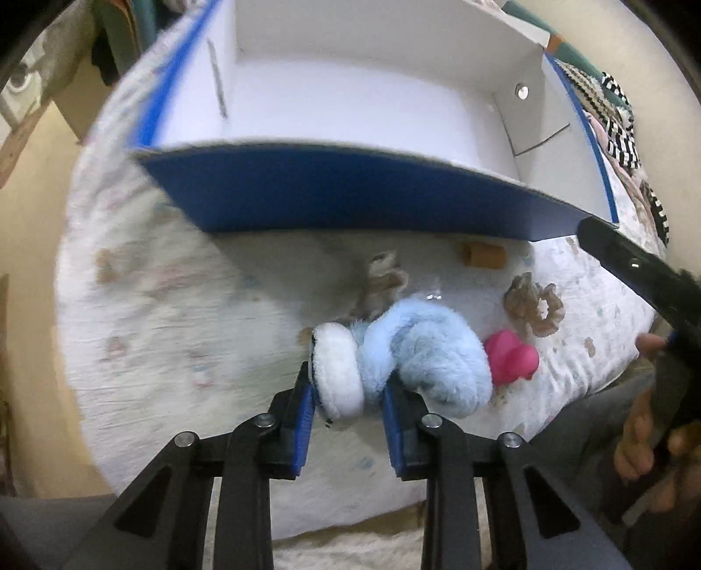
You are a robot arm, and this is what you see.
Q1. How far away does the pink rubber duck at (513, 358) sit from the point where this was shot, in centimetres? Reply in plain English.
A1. The pink rubber duck at (513, 358) appears at a camera distance of 18.6 cm.

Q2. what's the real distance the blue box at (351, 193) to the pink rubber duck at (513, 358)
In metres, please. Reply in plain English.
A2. The real-world distance between the blue box at (351, 193) and the pink rubber duck at (513, 358) is approximately 0.177 m.

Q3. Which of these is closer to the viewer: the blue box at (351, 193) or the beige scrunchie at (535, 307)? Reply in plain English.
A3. In this photo, of the blue box at (351, 193) and the beige scrunchie at (535, 307), the one closer to the camera is the blue box.

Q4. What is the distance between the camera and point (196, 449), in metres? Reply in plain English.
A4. Along the camera's viewing axis, point (196, 449) is 0.062 m out.

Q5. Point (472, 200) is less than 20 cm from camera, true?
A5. yes

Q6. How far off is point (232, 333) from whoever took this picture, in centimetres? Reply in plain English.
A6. From the viewpoint of this photo, point (232, 333) is 17.0 cm away.

